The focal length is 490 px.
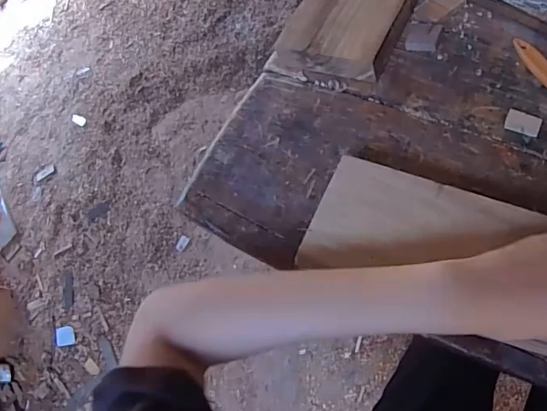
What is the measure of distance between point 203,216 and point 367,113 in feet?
0.622

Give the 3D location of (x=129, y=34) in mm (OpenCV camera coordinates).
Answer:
(-696, -726, 2034)

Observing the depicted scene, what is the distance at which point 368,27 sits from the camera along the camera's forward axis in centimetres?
46.8

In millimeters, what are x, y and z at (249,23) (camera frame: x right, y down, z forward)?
(-129, -678, 1776)

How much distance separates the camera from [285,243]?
438 mm

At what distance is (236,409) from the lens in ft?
4.208

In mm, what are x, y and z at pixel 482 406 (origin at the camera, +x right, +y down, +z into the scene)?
(240, 249, 519)

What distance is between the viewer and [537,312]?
277 mm

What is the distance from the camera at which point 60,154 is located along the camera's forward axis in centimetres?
181.2

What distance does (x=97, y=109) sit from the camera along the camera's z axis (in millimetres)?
1882

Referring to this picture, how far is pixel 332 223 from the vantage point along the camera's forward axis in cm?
38.0

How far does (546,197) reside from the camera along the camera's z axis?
378 millimetres

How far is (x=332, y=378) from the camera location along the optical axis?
1.232 metres
